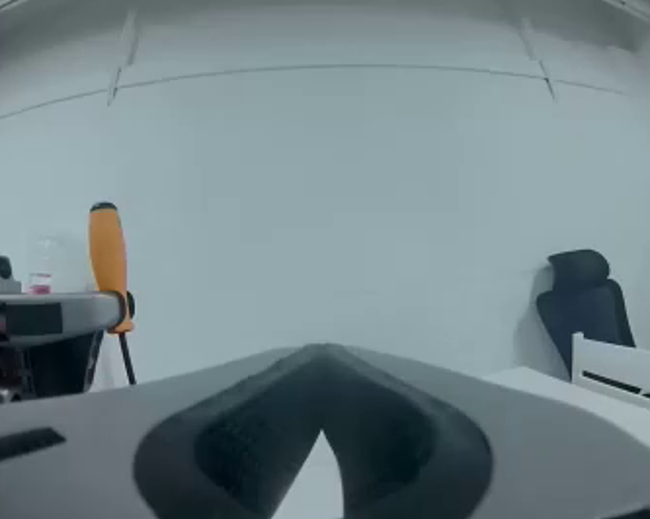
Input: Is the screwdriver seen at (108, 254) further away from the camera than pixel (135, 22)? Answer yes or no.
Output: No.
Input: i need the depth for pixel (526, 192)
Answer in m.
Output: 1.23
Input: Depth-wise, pixel (565, 266) or pixel (543, 92): which comes first?
Output: pixel (565, 266)
Input: How far apart are pixel (565, 266) and the screwdriver seen at (108, 254) in real space, point to point? Answer in m.
Output: 1.51
Input: Roughly how far is pixel (79, 137) from pixel (135, 22) in the actual scene? Answer in m.
Output: 0.85
Input: Along the viewing direction, how far away is pixel (79, 137)? Answer in m.
Output: 1.22
Input: distance from camera to pixel (125, 8)? Answer in m.
Output: 1.29
Input: In this picture, how far from the camera is pixel (233, 297)? Answer in m.
Output: 1.18
